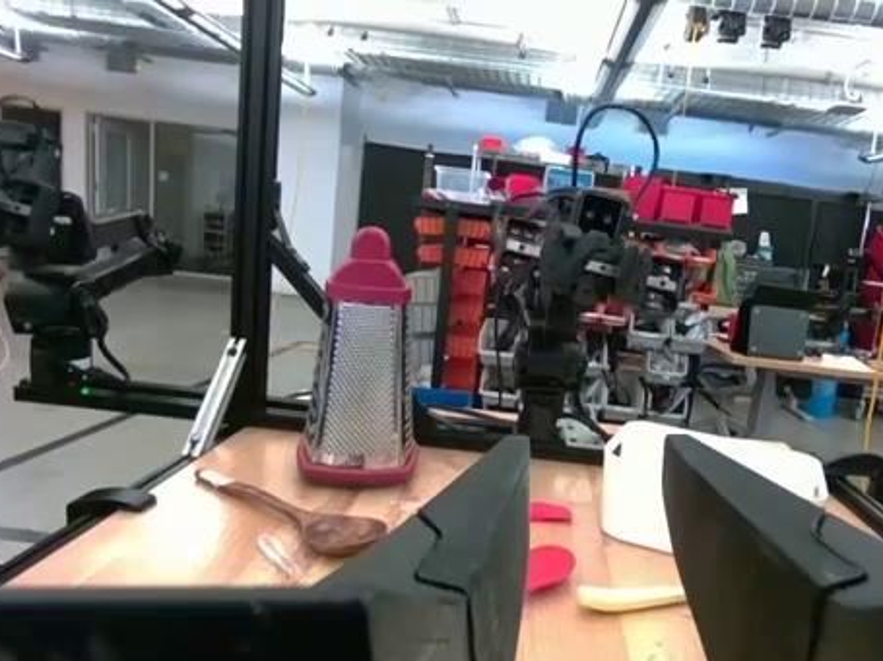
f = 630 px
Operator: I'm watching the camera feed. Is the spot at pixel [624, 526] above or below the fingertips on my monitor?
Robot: below
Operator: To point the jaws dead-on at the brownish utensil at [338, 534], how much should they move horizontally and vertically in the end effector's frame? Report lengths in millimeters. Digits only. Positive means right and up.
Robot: [-168, -258]
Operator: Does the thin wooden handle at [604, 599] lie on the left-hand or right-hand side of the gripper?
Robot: right
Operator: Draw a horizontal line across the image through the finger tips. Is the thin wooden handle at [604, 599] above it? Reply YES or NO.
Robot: NO
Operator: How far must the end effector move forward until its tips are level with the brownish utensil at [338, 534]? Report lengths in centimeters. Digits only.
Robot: 32.7
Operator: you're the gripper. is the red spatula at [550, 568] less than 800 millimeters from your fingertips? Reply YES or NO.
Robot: YES
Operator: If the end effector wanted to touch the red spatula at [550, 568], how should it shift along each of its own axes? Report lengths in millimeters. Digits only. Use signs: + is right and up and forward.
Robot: [3, -285, 319]
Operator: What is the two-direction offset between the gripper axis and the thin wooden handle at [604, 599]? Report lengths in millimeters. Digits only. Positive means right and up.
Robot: [41, -276]
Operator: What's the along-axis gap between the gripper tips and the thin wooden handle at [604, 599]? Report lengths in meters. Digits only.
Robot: 0.274
